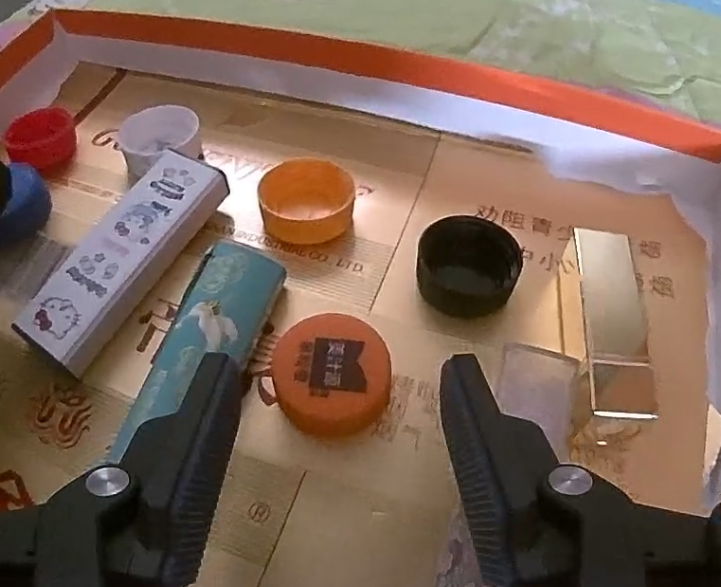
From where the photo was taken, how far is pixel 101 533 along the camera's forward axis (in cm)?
7.1

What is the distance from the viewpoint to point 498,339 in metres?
0.158

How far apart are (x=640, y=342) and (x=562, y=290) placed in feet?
0.117

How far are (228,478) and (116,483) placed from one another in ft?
0.202

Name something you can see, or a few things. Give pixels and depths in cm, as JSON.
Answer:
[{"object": "teal box", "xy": [205, 337], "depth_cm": 14.5}, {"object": "blue cap", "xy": [22, 209], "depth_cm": 17.1}, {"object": "black cap", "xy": [470, 265], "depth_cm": 16.6}, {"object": "orange-rimmed tray", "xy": [404, 76], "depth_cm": 19.8}, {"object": "red cap", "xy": [41, 139], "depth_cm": 20.0}, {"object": "gold box", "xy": [614, 322], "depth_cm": 14.0}]

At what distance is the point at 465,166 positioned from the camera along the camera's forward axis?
7.89 inches

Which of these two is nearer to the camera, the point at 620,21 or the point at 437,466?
the point at 437,466

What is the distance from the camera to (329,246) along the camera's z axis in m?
0.178

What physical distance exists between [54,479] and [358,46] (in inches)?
6.72

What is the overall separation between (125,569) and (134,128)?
0.170m

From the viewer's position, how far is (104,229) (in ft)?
0.537

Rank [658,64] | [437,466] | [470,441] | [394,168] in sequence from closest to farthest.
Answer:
[470,441]
[437,466]
[394,168]
[658,64]

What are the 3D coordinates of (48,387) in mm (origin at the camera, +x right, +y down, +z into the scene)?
(-89, 29, 150)

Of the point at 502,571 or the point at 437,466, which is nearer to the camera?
the point at 502,571

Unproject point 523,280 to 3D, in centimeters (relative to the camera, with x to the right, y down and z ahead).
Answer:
(4.9, -0.3, 17.1)

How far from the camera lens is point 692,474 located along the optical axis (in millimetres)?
133

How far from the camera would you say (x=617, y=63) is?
24.9cm

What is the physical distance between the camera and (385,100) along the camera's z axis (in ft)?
0.681
